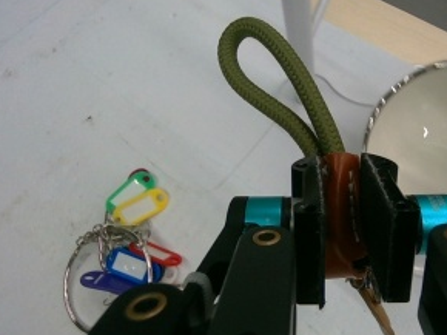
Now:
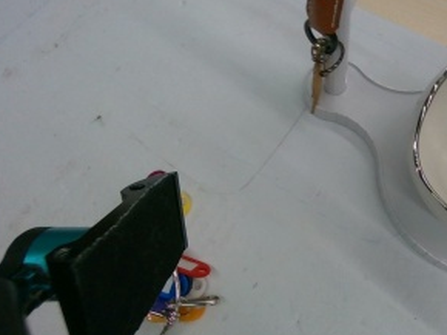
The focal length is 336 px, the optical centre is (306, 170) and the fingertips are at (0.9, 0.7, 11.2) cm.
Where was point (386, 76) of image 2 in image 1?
[353, 89]
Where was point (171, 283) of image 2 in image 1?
[144, 270]
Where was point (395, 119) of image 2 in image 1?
[358, 129]
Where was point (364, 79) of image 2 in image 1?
[332, 91]
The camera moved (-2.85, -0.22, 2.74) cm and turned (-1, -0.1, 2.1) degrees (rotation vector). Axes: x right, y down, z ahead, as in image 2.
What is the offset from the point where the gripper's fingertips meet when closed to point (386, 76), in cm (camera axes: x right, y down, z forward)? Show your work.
In image 1: (353, 89)
Lens distortion: small
Corrected for the turn = (353, 89) rotated by (1, 0.1, -2.1) degrees = (351, 81)
Parallax in x = 351 - 386 = -35 px
Pixels from centre = 351 - 306 = 45 px
Depth = (focal length · move right - pixels from centre · move ahead) / parallax = (336 · (-2.85) - 45 · 2.74) / (-35) = (-957.6 - 123.3) / (-35) = -1080.9 / (-35) = 30.9 cm
Right of the camera = (x - centre x) · depth / focal length = (386 - 306) · 30.9 / 336 = 7.4 cm
Down from the camera = (y - centre y) · depth / focal length = (76 - 170) · 30.9 / 336 = -8.6 cm
From the fingertips = (right, down, depth) - fingertips = (7.4, -8.6, 30.9) - (0.9, 0.7, 11.2) = (6.5, -9.3, 19.7) cm
Between the fingers? no
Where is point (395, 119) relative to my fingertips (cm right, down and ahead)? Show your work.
In image 1: (358, 129)
Lens distortion: small
Corrected for the turn = (358, 129) rotated by (1, 0.1, -2.1) degrees = (357, 121)
Parallax in x = 357 - 395 = -38 px
Pixels from centre = 357 - 306 = 51 px
Depth = (focal length · move right - pixels from centre · move ahead) / parallax = (336 · (-2.85) - 51 · 2.74) / (-38) = (-957.6 - 139.74) / (-38) = -1097.34 / (-38) = 28.9 cm
Right of the camera = (x - centre x) · depth / focal length = (395 - 306) · 28.9 / 336 = 7.7 cm
Down from the camera = (y - centre y) · depth / focal length = (119 - 170) · 28.9 / 336 = -4.4 cm
From the fingertips = (right, down, depth) - fingertips = (7.7, -4.4, 28.9) - (0.9, 0.7, 11.2) = (6.8, -5.1, 17.7) cm
Between the fingers? no
